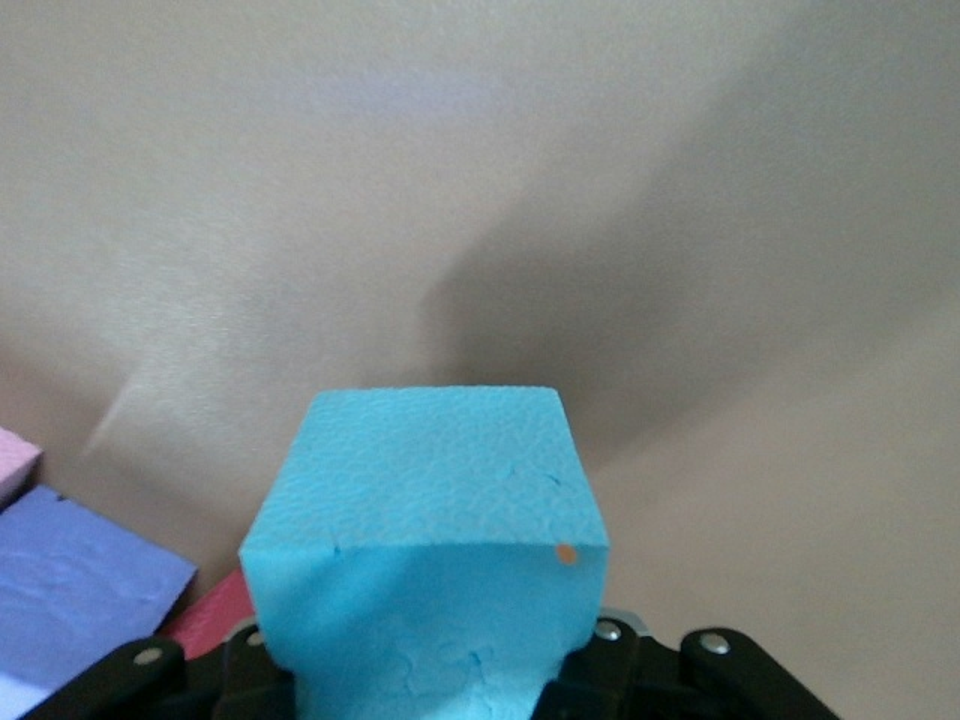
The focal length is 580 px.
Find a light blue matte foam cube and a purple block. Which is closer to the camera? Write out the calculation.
Light blue matte foam cube: pixel (425, 548), depth ≈ 9.2 cm
Purple block: pixel (87, 588), depth ≈ 18.8 cm
Depths: 9.2 < 18.8
Closer: light blue matte foam cube
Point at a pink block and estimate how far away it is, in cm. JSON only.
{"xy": [207, 621], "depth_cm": 19.8}
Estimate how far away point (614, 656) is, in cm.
10.5
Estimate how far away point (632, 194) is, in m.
0.16
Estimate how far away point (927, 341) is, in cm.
18.0
